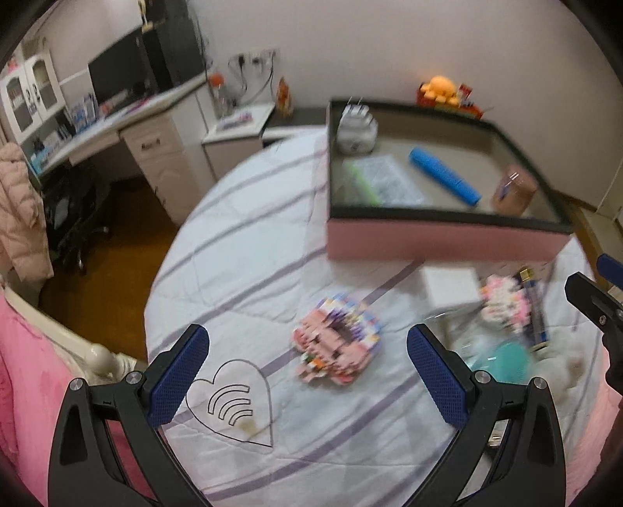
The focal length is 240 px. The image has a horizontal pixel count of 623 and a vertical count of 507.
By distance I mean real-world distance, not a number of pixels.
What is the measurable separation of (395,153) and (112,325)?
138.9 cm

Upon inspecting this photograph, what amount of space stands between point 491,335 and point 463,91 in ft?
4.640

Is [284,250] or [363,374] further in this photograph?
[284,250]

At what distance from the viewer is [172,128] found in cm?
75.8

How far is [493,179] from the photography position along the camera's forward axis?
0.813ft

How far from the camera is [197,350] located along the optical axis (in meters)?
0.092

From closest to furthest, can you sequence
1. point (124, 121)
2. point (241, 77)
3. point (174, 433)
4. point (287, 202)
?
point (174, 433), point (287, 202), point (124, 121), point (241, 77)

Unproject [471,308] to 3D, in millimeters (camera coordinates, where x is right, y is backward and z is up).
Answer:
(127, -150, -40)

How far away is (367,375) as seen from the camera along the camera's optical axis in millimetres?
141

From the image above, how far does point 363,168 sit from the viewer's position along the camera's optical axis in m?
0.211

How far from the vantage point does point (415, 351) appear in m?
0.095

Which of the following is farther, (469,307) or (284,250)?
(284,250)

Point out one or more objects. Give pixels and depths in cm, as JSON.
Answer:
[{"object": "pink brick model", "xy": [337, 345], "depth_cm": 13.5}, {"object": "tray", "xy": [440, 240], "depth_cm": 16.8}]

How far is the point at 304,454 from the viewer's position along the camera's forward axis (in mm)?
112

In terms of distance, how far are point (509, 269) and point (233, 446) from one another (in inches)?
11.01

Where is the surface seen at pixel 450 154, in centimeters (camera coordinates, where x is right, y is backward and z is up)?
(21.1, -28.1, 14.9)

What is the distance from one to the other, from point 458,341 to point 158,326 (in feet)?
0.792

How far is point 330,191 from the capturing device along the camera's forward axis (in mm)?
164
